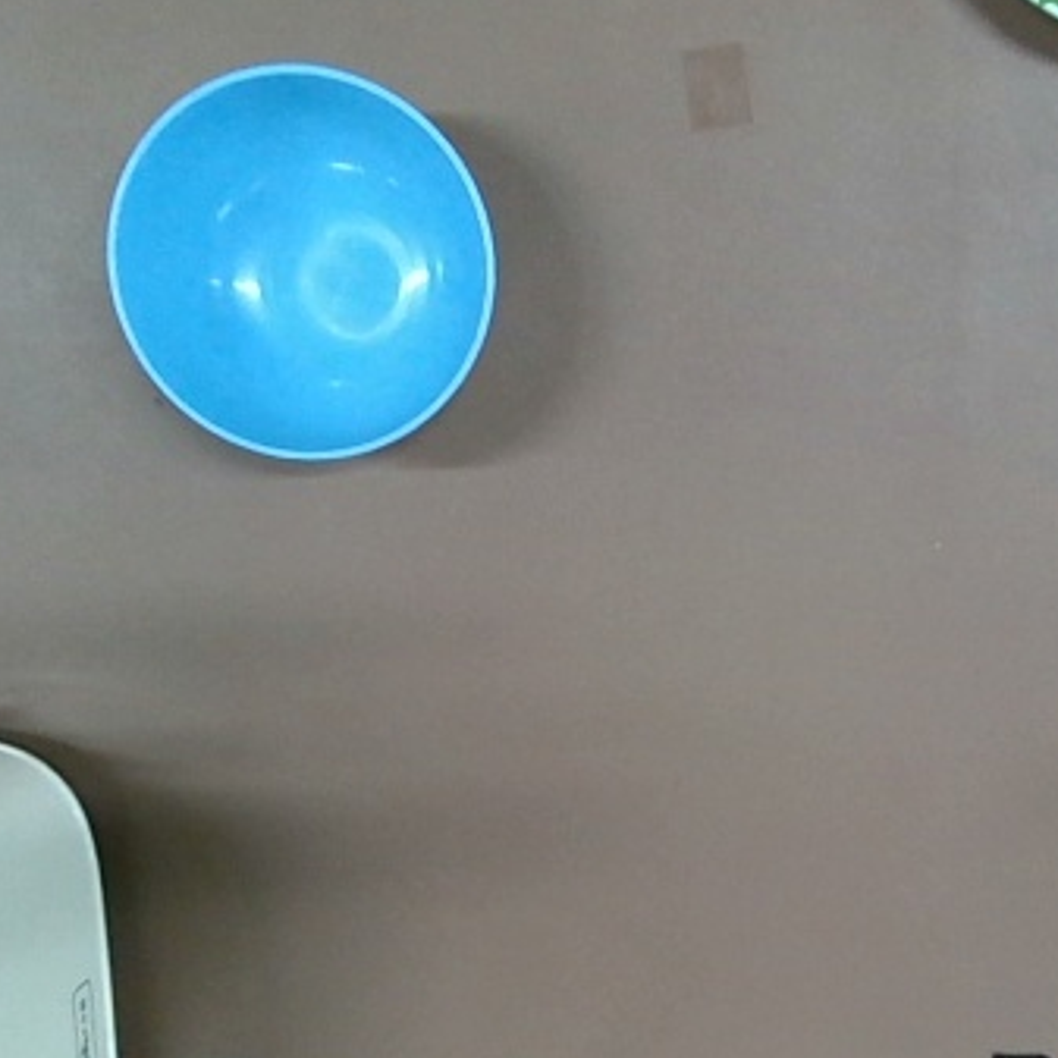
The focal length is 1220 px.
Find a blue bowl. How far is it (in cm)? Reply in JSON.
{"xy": [302, 240], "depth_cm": 46.8}
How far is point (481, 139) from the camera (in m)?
0.473
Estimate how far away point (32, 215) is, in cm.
47.2
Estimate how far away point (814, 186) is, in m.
0.480
